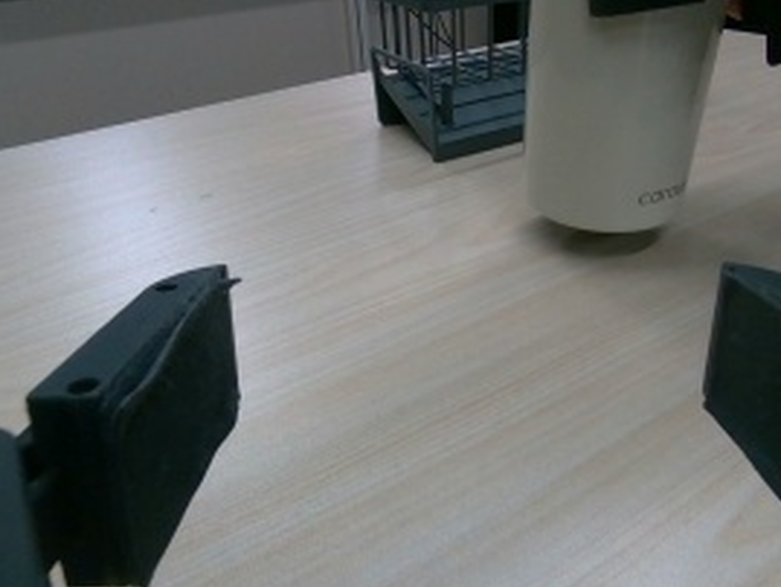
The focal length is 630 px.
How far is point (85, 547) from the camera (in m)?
0.069
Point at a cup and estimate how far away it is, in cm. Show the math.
Location: (611, 91)
Edge pixels: (530, 61), (713, 70)
Span in the image = √((713 − 530)² + (70 − 61)²) = 183 px
Physical span ≈ 7.6 cm
Depth = focal length × physical span ÷ span in the image = 630 × 7.6 ÷ 183 = 26.2 cm
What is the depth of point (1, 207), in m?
0.403
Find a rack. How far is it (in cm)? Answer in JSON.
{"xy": [454, 65], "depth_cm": 46.4}
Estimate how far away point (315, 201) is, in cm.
38.6
